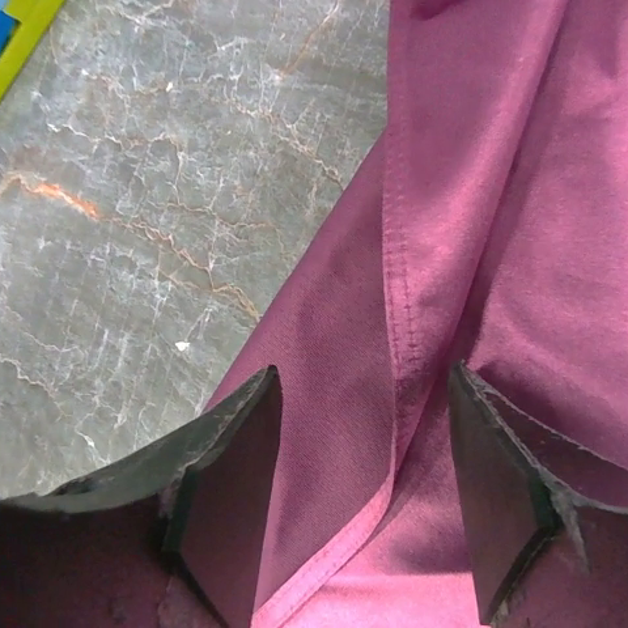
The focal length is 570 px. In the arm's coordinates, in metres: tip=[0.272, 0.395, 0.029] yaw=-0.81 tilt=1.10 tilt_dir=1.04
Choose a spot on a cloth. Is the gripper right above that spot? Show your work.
Cloth: pixel (624, 228)
Going straight down, the gripper lands at: (389, 381)
Gap right in the image ≈ 0.064 m
Gap up in the image ≈ 0.037 m
Image right, in the arm's axes = (cos(yaw), sin(yaw)) = (cos(-0.81), sin(-0.81)) = (0.689, -0.724)
Image up, in the arm's axes = (-sin(yaw), cos(yaw)) = (0.724, 0.689)
Move = gap right × image right + gap up × image up = 0.064 × (0.689, -0.724) + 0.037 × (0.724, 0.689) = (0.071, -0.021) m
New position = tip + move = (0.272, 0.395) + (0.071, -0.021) = (0.343, 0.374) m
Length of the move = √(0.071² + (-0.021)²) = 0.074 m
Lined up (within 0.02 m)? 0.074 ≥ 0.02, so no
